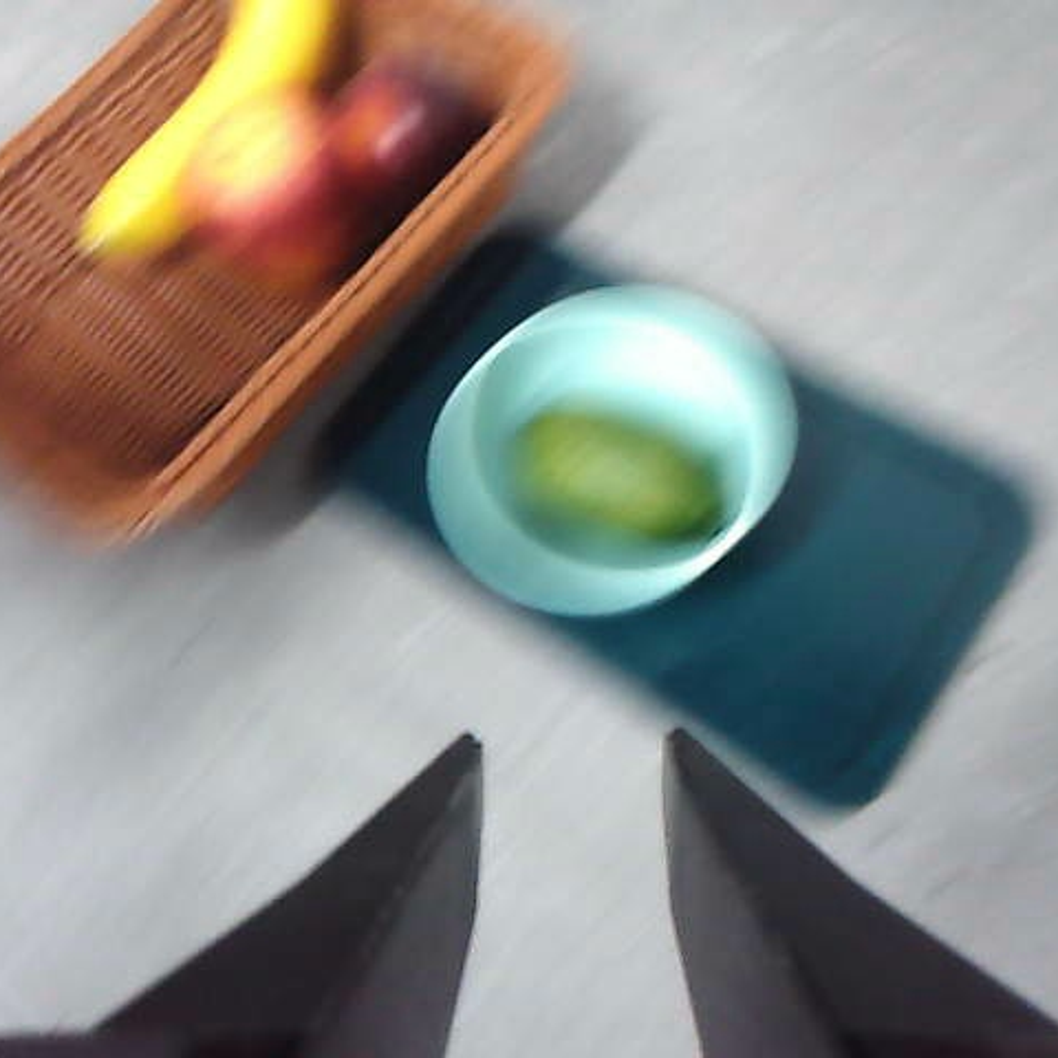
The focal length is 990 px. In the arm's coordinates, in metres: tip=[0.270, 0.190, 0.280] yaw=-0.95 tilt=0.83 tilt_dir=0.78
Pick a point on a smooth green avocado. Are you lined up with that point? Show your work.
Smooth green avocado: at (616, 472)
Where the gripper would land if it went straight down: (686, 920)
Error right in the picture ≈ -0.016 m
Error up in the picture ≈ 0.143 m
Picture right, in the arm's axes = (cos(yaw), sin(yaw)) = (cos(-0.95), sin(-0.95)) = (0.582, -0.813)
Picture up, in the arm's axes = (-sin(yaw), cos(yaw)) = (0.813, 0.582)
Move = error right × picture right + error up × picture up = -0.016 × (0.582, -0.813) + 0.143 × (0.813, 0.582) = (0.107, 0.096) m
Goal = tip + move = (0.270, 0.190) + (0.107, 0.096) = (0.377, 0.286) m
Distance to move = √(0.107² + 0.096²) = 0.144 m
Lined up (within 0.02 m)? 0.144 ≥ 0.02, so no
